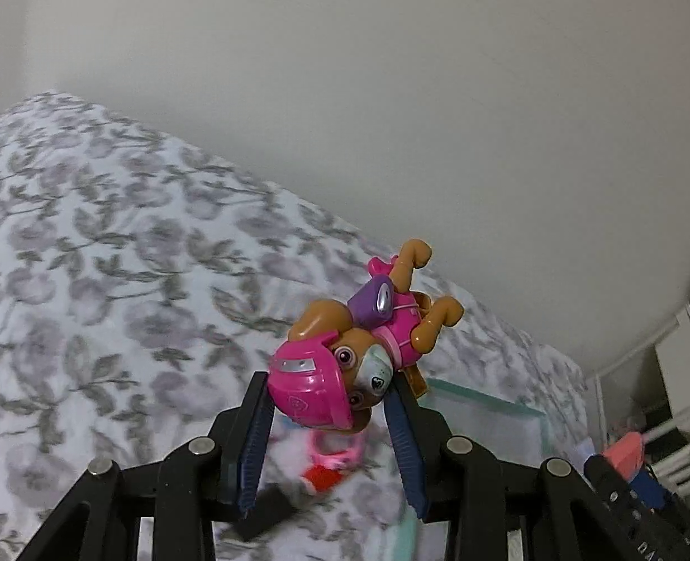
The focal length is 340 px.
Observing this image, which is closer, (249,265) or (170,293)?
(170,293)

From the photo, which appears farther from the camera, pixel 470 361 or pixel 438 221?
pixel 438 221

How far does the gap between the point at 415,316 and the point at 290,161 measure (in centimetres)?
42.5

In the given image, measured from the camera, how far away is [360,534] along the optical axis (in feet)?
0.830

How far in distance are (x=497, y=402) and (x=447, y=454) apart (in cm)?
38.4

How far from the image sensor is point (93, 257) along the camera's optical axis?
0.302 meters

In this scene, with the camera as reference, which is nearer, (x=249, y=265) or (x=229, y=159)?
(x=249, y=265)

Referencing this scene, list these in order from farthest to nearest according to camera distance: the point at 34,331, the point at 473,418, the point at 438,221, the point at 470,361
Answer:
the point at 438,221, the point at 470,361, the point at 473,418, the point at 34,331

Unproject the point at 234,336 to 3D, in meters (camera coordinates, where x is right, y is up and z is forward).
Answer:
(-0.110, -0.056, 0.328)

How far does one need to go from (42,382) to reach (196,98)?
1.476 ft

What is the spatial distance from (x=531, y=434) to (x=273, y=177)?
551 mm

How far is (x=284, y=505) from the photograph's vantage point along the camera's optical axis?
0.703 ft

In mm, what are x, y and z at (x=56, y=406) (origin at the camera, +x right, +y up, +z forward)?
(-246, -107, 201)

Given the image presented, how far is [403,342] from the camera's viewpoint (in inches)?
4.66

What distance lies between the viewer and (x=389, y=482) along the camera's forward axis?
299 mm

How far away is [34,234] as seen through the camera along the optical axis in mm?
276

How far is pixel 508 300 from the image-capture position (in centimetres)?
55.0

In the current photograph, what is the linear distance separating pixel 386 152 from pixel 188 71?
0.335m

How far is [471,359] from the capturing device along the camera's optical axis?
45.1 centimetres

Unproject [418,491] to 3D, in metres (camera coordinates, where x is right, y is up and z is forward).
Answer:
(0.018, -0.048, 0.066)

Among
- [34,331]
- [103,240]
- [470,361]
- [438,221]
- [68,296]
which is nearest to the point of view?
[34,331]

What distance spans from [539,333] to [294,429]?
1.655 ft

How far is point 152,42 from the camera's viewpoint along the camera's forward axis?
39.2 cm
